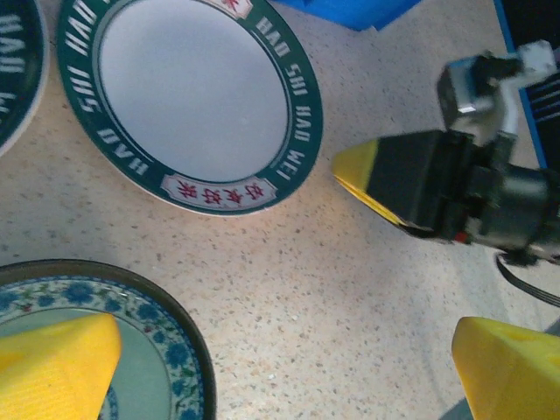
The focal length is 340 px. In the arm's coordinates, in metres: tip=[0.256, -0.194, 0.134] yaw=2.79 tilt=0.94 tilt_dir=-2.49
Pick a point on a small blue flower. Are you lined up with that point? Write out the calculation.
Small blue flower: pixel (79, 293)
Where the gripper would land, going straight down: (163, 320)
Error right in the image ≈ -0.041 m
Error up in the image ≈ 0.013 m
Image right, in the arm's axes = (cos(yaw), sin(yaw)) = (cos(2.79), sin(2.79)) = (-0.939, 0.344)
Image up, in the arm's axes = (-sin(yaw), cos(yaw)) = (-0.344, -0.939)
Move = error right × image right + error up × image up = -0.041 × (-0.939, 0.344) + 0.013 × (-0.344, -0.939) = (0.034, -0.026) m
Target = tip + move = (0.256, -0.194) + (0.034, -0.026) = (0.290, -0.220) m
Distance to move = √(0.034² + (-0.026)²) = 0.043 m
Lined up (within 0.02 m)? 0.043 ≥ 0.02, so no
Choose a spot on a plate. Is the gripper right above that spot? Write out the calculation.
Plate: pixel (193, 92)
Where the gripper would land, going straight down: (163, 320)
Error right in the image ≈ 0.006 m
Error up in the image ≈ 0.145 m
Image right, in the arm's axes = (cos(yaw), sin(yaw)) = (cos(2.79), sin(2.79)) = (-0.939, 0.344)
Image up, in the arm's axes = (-sin(yaw), cos(yaw)) = (-0.344, -0.939)
Move = error right × image right + error up × image up = 0.006 × (-0.939, 0.344) + 0.145 × (-0.344, -0.939) = (-0.056, -0.134) m
Target = tip + move = (0.256, -0.194) + (-0.056, -0.134) = (0.200, -0.328) m
Distance to move = √((-0.056)² + (-0.134)²) = 0.145 m
Lined up (within 0.02 m)? 0.145 ≥ 0.02, so no
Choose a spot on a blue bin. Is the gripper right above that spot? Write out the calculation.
Blue bin: pixel (359, 15)
Where the gripper would land, going straight down: (163, 320)
Error right in the image ≈ 0.151 m
Error up in the image ≈ 0.276 m
Image right, in the arm's axes = (cos(yaw), sin(yaw)) = (cos(2.79), sin(2.79)) = (-0.939, 0.344)
Image up, in the arm's axes = (-sin(yaw), cos(yaw)) = (-0.344, -0.939)
Move = error right × image right + error up × image up = 0.151 × (-0.939, 0.344) + 0.276 × (-0.344, -0.939) = (-0.237, -0.207) m
Target = tip + move = (0.256, -0.194) + (-0.237, -0.207) = (0.019, -0.401) m
Distance to move = √((-0.237)² + (-0.207)²) = 0.315 m
Lined up (within 0.02 m)? 0.315 ≥ 0.02, so no
